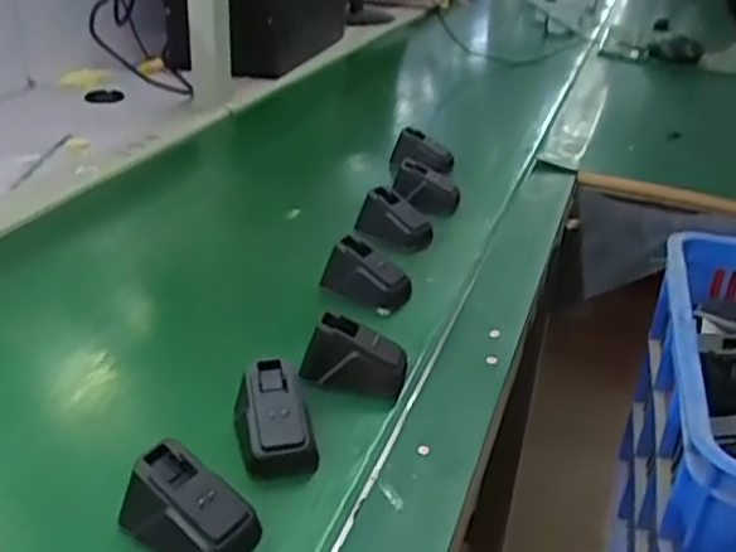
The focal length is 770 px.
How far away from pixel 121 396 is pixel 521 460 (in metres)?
0.669

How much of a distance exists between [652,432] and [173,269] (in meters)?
0.712

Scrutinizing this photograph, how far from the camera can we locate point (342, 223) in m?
1.104

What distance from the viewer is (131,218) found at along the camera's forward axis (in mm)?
1102

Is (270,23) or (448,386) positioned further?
(270,23)

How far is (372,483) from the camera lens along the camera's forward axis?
1.450ft

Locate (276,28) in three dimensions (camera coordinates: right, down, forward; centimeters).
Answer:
(-15.0, -40.8, 127.0)

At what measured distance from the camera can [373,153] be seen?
136.3cm

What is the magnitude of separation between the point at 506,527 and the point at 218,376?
20.40 inches

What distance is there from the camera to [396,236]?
0.707 m

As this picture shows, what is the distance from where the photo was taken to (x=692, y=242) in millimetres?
806

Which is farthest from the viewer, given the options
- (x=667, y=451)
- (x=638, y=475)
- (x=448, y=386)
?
(x=638, y=475)

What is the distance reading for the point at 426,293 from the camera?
0.637m

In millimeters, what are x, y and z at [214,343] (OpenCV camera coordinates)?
(-240, 106, 1210)

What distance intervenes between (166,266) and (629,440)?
0.688m

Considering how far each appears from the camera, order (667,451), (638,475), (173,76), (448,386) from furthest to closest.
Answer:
1. (173,76)
2. (638,475)
3. (667,451)
4. (448,386)

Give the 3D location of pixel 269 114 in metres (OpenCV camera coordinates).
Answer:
(-0.135, -0.221, 1.053)

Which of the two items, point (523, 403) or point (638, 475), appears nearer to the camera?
point (638, 475)

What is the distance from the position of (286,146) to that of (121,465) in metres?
0.686

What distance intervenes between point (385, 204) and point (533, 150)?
13.48 inches

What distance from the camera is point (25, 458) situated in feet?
4.397

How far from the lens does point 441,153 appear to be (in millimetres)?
892

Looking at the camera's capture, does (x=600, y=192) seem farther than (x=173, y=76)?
No
